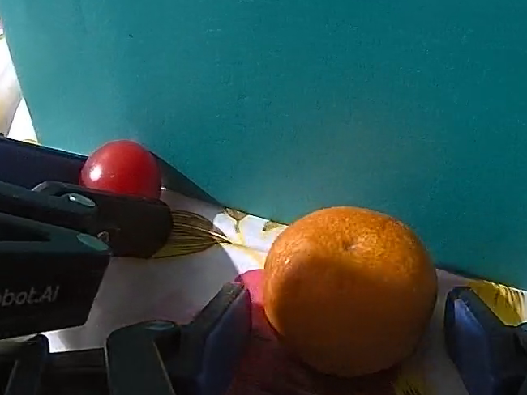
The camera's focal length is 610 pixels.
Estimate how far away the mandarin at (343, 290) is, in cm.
13.1
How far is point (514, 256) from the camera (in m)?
0.164
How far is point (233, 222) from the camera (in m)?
0.192
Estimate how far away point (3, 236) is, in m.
0.101
